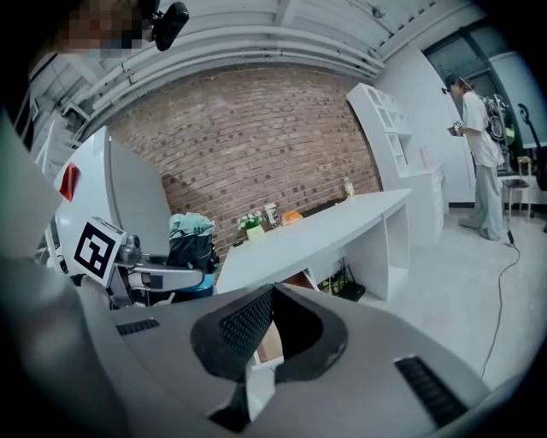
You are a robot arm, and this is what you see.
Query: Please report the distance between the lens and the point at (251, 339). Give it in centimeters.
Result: Roughly 7.4 cm from the viewpoint.
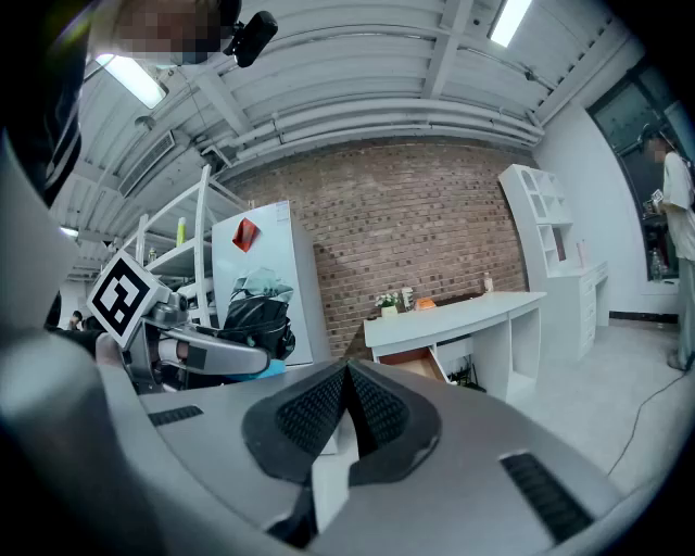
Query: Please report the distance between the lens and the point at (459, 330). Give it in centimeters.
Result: Roughly 74.2 cm from the viewpoint.
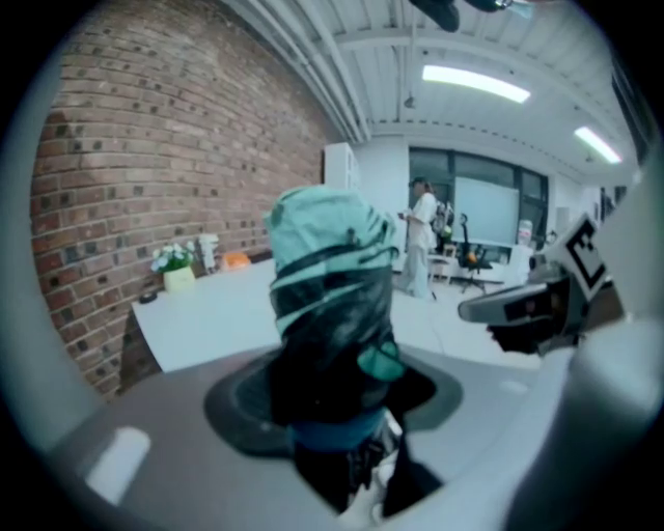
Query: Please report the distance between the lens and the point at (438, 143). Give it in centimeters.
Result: Roughly 214.9 cm from the viewpoint.
